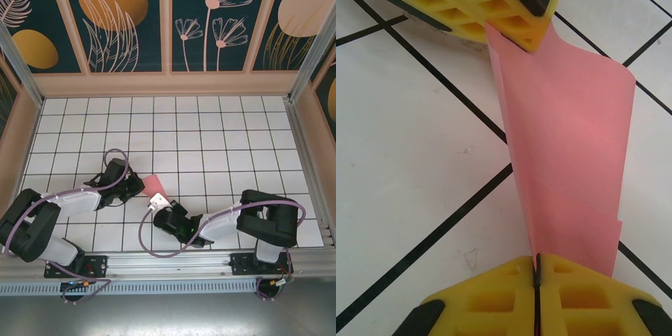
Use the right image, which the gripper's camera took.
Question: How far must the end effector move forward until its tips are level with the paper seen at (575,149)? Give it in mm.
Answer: 60 mm.

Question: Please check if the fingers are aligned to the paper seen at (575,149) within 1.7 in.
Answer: Yep.

